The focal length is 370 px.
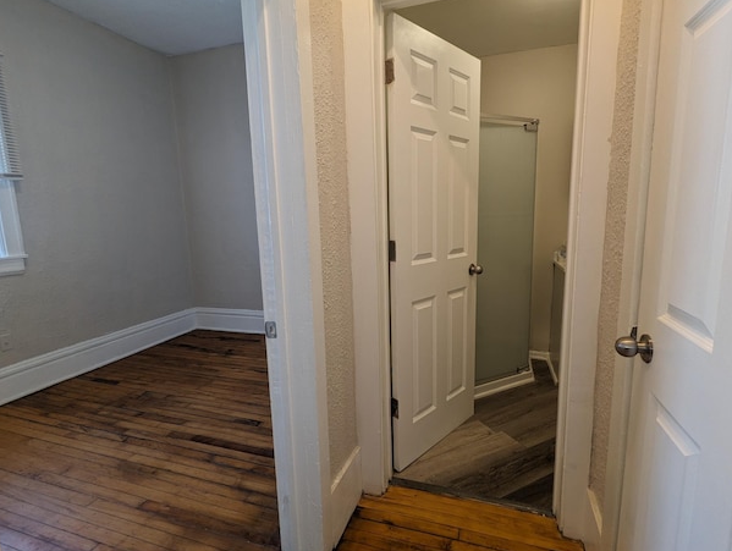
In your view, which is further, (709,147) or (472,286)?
(472,286)

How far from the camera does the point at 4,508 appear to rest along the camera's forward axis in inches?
61.7

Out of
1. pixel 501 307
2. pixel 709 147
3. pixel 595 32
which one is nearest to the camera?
pixel 709 147

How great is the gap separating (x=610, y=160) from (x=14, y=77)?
3.45 metres

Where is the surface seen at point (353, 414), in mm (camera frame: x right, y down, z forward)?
(-49, 569, 1501)

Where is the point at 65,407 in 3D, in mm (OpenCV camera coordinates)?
(-1934, 849, 2392)

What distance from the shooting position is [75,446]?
199 centimetres

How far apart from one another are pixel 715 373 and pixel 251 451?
1.90 metres

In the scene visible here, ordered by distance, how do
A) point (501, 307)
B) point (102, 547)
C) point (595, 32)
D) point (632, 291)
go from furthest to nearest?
point (501, 307) > point (102, 547) > point (595, 32) > point (632, 291)

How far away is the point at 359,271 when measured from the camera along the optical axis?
144cm

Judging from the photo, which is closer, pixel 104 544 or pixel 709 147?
pixel 709 147

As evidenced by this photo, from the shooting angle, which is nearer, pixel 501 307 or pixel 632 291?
pixel 632 291

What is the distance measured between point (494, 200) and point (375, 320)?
4.60 ft

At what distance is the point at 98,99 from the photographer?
292cm

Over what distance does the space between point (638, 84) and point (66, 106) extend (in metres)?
3.50

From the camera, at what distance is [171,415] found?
227 centimetres

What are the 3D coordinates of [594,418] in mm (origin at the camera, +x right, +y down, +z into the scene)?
(784, 490, 1246)

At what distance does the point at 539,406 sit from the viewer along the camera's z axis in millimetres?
2277

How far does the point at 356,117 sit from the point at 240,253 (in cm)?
256

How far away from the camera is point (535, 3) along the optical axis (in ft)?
7.08

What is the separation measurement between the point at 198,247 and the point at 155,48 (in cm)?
182

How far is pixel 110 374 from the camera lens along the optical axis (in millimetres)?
2870

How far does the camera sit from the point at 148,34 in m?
3.02
